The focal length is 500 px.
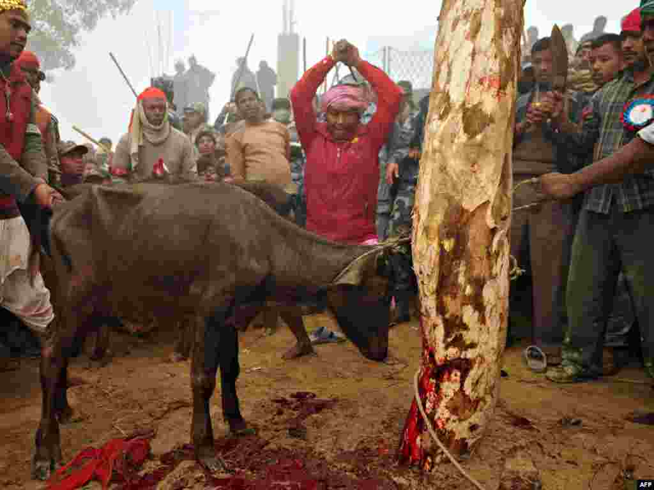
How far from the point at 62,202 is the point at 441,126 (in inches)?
104

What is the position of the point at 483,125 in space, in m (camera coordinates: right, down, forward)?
(0.87, -0.66, 2.79)

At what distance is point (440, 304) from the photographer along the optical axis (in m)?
2.87

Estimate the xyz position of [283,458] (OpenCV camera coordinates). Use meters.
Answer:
(-0.28, 1.34, 3.17)

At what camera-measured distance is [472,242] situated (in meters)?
2.81

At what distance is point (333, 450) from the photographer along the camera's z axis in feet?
10.9

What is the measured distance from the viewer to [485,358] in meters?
2.89

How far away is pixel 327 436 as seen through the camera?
139 inches

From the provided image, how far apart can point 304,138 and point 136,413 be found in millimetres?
2929

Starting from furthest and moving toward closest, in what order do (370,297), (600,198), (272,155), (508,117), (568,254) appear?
1. (272,155)
2. (568,254)
3. (600,198)
4. (370,297)
5. (508,117)

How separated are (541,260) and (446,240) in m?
2.79

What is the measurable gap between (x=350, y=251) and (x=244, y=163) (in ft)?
11.6

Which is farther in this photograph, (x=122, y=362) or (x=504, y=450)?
(x=122, y=362)

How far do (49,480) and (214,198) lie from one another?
203 centimetres

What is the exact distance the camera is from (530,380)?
4.78 meters

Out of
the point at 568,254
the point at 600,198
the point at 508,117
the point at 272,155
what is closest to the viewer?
the point at 508,117

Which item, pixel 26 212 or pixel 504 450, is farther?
pixel 26 212

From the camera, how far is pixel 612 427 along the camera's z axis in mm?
3662

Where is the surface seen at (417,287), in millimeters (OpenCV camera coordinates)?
(595, 280, 3318)

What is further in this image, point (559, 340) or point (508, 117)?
point (559, 340)

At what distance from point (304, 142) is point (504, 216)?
8.73 ft

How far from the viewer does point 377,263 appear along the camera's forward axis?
331cm

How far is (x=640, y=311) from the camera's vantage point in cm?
400
